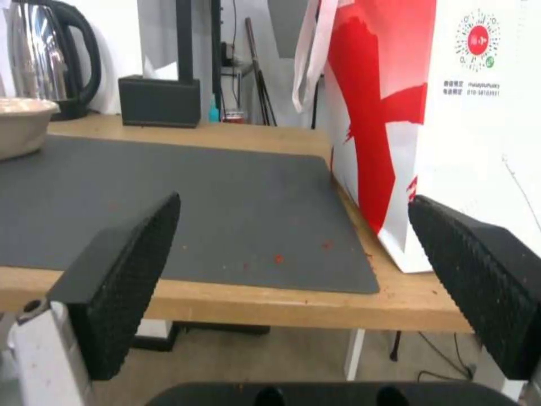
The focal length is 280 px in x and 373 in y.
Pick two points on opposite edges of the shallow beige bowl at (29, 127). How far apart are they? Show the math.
Physical size: about 11.0 cm
Edges: (29, 98), (29, 153)
Size in the image = 153 - 98 = 55 px
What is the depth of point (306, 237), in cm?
36.6
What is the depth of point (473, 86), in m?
0.277
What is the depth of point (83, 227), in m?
0.342
